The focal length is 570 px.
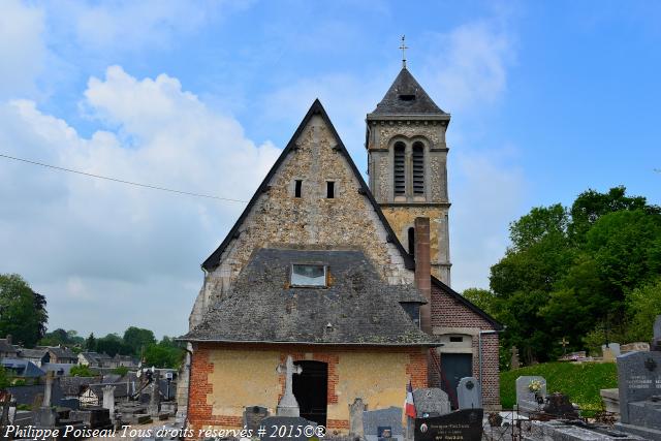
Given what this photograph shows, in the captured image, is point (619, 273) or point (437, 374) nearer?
point (437, 374)

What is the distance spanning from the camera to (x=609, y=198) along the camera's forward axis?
157ft

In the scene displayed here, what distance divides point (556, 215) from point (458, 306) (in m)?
37.1

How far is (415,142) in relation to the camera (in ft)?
104

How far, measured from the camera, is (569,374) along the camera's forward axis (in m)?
24.7

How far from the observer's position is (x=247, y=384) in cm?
1345

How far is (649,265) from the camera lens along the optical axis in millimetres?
35188

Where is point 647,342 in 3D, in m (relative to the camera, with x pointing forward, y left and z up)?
(25.98, -14.53, -5.60)

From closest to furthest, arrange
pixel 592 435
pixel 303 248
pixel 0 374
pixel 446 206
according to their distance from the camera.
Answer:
1. pixel 592 435
2. pixel 303 248
3. pixel 446 206
4. pixel 0 374

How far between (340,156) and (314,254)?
3164 mm

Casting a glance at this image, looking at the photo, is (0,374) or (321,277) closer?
(321,277)

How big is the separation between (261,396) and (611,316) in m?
30.4

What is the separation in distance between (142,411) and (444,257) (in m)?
15.9

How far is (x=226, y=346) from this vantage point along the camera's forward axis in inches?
533

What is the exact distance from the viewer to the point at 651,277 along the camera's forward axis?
3509 cm

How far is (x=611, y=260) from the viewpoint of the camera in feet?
124

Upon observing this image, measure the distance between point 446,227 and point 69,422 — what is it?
1989cm

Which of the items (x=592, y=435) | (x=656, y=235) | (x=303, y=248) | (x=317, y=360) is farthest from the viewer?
(x=656, y=235)

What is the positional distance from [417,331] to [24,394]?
3128 cm

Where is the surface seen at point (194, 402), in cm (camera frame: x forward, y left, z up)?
(1345, 323, -432)

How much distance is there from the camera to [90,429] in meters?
18.1

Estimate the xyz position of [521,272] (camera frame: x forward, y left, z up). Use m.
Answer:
(43.59, -14.68, -3.98)

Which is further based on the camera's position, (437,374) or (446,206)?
(446,206)
